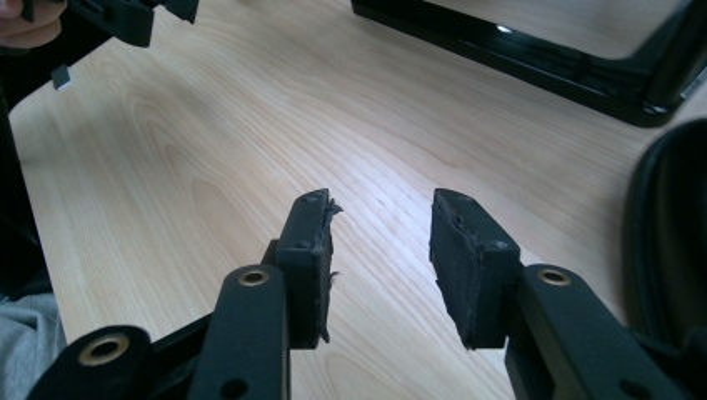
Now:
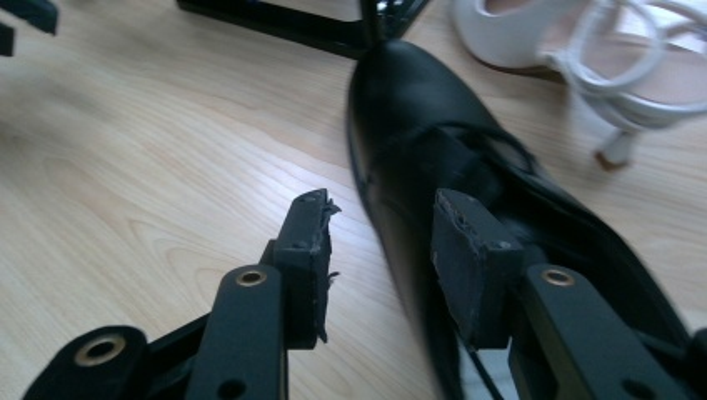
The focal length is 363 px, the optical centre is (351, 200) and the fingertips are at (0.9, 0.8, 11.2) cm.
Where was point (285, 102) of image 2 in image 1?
[501, 165]
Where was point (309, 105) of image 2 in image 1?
[538, 177]
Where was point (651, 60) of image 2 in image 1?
out of view
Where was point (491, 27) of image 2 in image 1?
out of view
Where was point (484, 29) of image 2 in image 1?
out of view
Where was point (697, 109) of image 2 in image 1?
out of view
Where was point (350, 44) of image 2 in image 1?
[611, 93]
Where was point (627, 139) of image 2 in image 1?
out of view
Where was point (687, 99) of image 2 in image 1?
out of view
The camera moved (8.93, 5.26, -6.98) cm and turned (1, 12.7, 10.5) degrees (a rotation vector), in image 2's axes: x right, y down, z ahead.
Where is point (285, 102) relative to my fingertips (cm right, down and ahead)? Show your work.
In image 1: (501, 165)
Lens distortion: small
Corrected for the turn = (501, 165) rotated by (-1, -12.7, -10.5) degrees = (406, 155)
Parallax in x = 406 − 285 = 121 px
Pixels from centre = 406 − 351 = 55 px
Depth = (focal length × move right − pixels from centre × move ahead) / parallax = (363 × 8.93 − 55 × (-6.98)) / 121 = (3241.59 − (-383.9)) / 121 = 3625.49 / 121 = 30.0 cm
Right of the camera = (x − centre x) × depth / focal length = (285 − 351) × 30.0 / 363 = -5.5 cm
Down from the camera = (y − centre y) × depth / focal length = (102 − 200) × 30.0 / 363 = -8.1 cm
From the fingertips = (right, down, depth) − fingertips = (-5.5, -8.1, 30.0) − (0.9, 0.8, 11.2) = (-6.4, -8.9, 18.8) cm
Is that point where the fingertips would close? no
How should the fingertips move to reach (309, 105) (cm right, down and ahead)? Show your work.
In image 1: (538, 177)
Lens distortion: small
Corrected for the turn = (538, 177) rotated by (-1, -12.7, -10.5) degrees = (439, 161)
Parallax in x = 439 − 309 = 130 px
Pixels from centre = 439 − 351 = 88 px
Depth = (focal length × move right − pixels from centre × move ahead) / parallax = (363 × 8.93 − 88 × (-6.98)) / 130 = (3241.59 − (-614.24)) / 130 = 3855.83 / 130 = 29.7 cm
Right of the camera = (x − centre x) × depth / focal length = (309 − 351) × 29.7 / 363 = -3.4 cm
Down from the camera = (y − centre y) × depth / focal length = (105 − 200) × 29.7 / 363 = -7.8 cm
From the fingertips = (right, down, depth) − fingertips = (-3.4, -7.8, 29.7) − (0.9, 0.8, 11.2) = (-4.3, -8.6, 18.5) cm
Is that point where the fingertips would close? no
